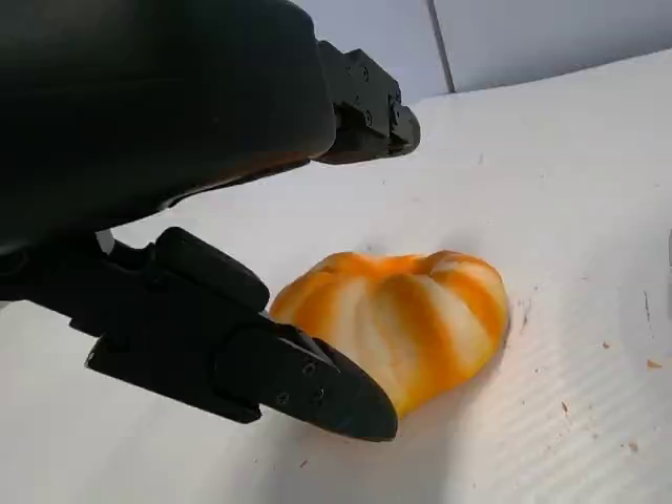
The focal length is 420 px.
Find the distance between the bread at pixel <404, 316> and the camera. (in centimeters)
15.7 cm
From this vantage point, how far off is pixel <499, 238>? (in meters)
0.240 m
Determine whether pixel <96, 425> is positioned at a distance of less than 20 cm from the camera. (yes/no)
No
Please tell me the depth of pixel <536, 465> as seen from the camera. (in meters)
0.139 m
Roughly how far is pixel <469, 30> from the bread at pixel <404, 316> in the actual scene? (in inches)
14.2 in
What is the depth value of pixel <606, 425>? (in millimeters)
141 mm
